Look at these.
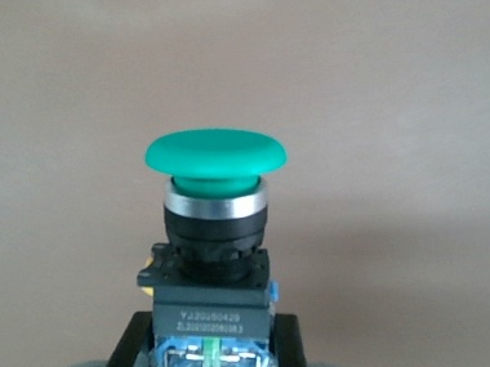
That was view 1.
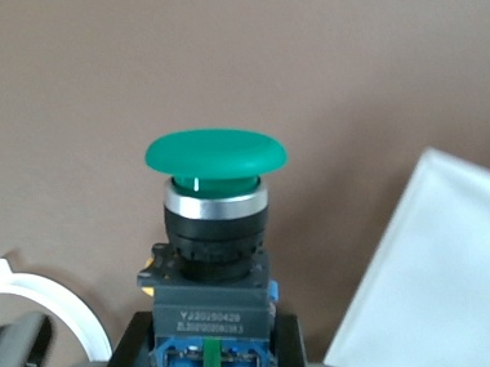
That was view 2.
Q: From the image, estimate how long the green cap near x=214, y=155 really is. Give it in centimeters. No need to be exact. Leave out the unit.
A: 4
